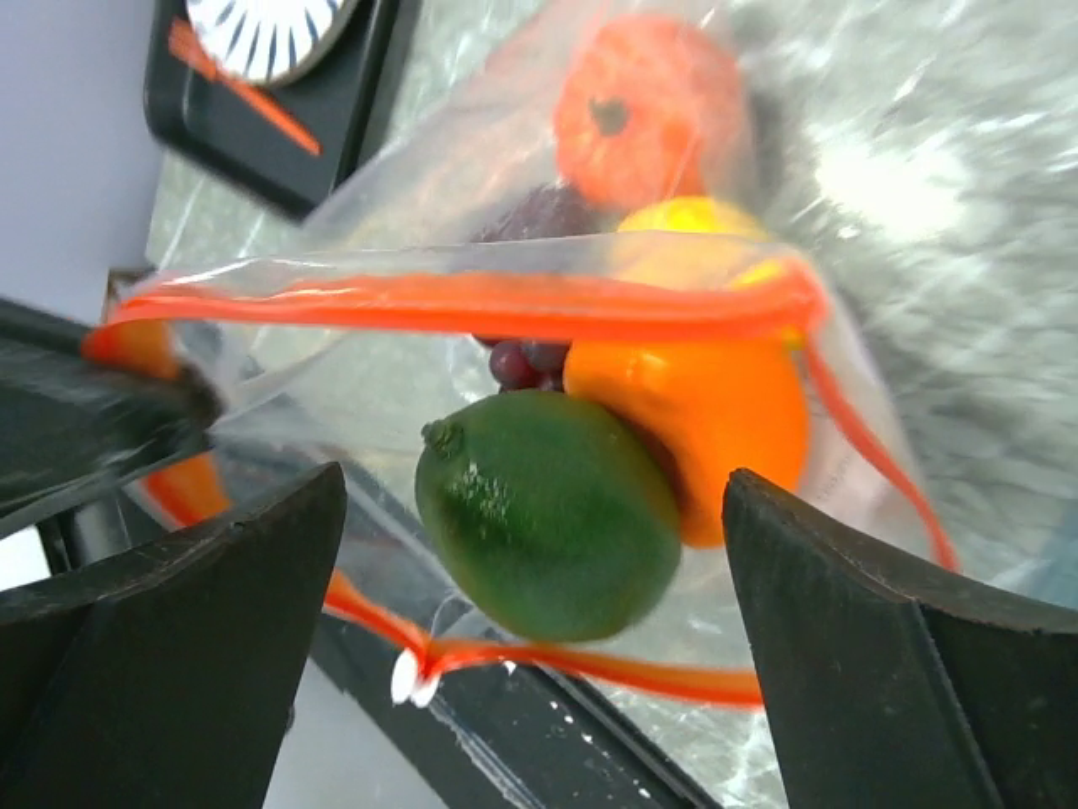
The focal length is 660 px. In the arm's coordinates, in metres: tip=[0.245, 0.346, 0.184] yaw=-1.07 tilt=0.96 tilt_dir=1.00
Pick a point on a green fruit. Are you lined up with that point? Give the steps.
Green fruit: at (548, 509)
Going straight down, the gripper lands at: (575, 470)
Error right in the picture ≈ -0.003 m
Error up in the picture ≈ -0.009 m
Picture right, in the arm's axes = (cos(yaw), sin(yaw)) = (cos(-1.07), sin(-1.07)) = (0.480, -0.877)
Picture up, in the arm's axes = (-sin(yaw), cos(yaw)) = (0.877, 0.480)
Move = error right × picture right + error up × picture up = -0.003 × (0.480, -0.877) + (-0.009) × (0.877, 0.480) = (-0.009, -0.002) m
New position = tip + move = (0.245, 0.346) + (-0.009, -0.002) = (0.236, 0.344) m
Distance to move = √((-0.009)² + (-0.002)²) = 0.009 m
Lined up (within 0.02 m)? 0.009 < 0.02, so yes
